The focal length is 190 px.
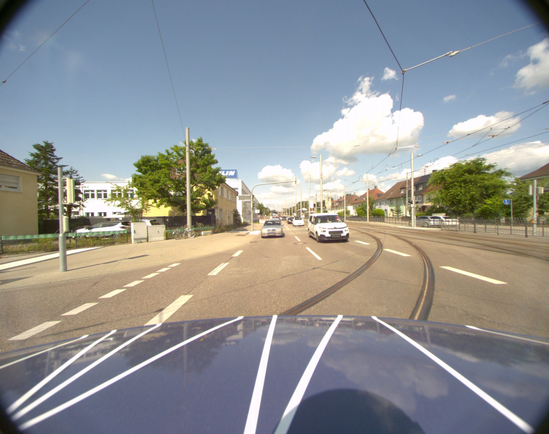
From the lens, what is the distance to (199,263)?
26.1 feet

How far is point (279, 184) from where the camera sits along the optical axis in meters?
22.3

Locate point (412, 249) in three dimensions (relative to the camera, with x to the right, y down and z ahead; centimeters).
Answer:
(604, 135, 854)

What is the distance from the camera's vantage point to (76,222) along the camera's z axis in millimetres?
21271

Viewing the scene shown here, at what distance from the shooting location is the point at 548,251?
24.9 feet

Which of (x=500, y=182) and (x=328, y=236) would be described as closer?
(x=328, y=236)

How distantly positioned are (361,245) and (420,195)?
43682mm

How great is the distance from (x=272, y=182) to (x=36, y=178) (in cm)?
2227

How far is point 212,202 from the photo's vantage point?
1930 cm

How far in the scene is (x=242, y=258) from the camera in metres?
8.52

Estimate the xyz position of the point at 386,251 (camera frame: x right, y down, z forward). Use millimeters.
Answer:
(4754, 1377, 8266)

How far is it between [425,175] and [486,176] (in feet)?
63.8

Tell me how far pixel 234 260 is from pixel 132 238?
8.92 meters

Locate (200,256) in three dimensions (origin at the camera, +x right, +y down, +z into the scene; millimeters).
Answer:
(-3631, 1781, 9338)

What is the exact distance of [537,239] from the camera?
10509 millimetres

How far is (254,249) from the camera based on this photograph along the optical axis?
1074 centimetres

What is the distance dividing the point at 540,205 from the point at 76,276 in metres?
39.1

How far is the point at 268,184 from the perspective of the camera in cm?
2118

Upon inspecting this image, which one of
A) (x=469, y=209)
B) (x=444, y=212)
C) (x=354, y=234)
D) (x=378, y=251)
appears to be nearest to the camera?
(x=378, y=251)

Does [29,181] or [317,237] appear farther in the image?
[29,181]

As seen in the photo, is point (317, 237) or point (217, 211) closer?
point (317, 237)

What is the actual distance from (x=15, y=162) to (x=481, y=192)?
53233mm

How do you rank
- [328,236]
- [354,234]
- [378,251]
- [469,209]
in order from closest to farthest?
[378,251], [328,236], [354,234], [469,209]
